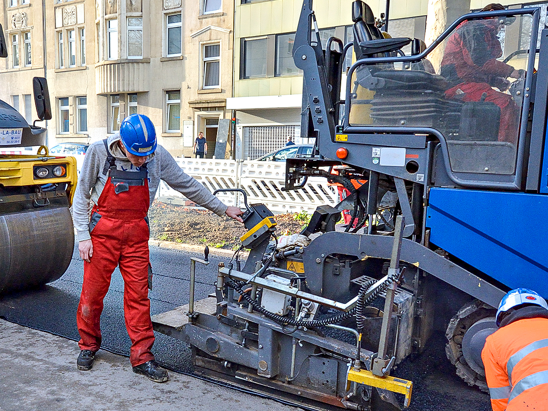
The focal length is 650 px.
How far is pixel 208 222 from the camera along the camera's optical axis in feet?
37.2

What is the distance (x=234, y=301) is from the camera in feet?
14.6

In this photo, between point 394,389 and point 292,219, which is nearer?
point 394,389

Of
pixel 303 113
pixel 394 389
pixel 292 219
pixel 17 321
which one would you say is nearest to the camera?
pixel 394 389

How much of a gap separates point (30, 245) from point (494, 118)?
14.4 ft

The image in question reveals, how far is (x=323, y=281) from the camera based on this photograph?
4234 mm

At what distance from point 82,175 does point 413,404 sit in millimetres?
2701

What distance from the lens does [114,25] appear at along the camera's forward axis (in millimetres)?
24940

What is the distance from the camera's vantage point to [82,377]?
4436mm

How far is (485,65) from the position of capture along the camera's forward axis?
12.4 ft

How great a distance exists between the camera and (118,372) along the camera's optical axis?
4536 millimetres

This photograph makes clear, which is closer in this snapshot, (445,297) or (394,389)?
(394,389)

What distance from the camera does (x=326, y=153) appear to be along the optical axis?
13.9 feet

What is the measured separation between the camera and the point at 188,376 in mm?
4522

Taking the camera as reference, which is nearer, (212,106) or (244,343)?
(244,343)

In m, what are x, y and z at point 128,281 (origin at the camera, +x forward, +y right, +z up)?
(4.59, -1.05, -0.55)

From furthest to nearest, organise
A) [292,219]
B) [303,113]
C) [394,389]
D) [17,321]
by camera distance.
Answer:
[292,219], [17,321], [303,113], [394,389]

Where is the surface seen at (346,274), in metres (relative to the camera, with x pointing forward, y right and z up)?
(4.20, 0.46, -0.45)

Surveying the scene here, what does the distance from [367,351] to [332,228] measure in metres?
1.03

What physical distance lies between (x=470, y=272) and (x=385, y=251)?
50cm

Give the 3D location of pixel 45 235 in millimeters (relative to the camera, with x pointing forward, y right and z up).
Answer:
(6266, -2265, -303)

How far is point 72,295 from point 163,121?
19.0m

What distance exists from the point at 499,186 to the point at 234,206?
71.3 inches
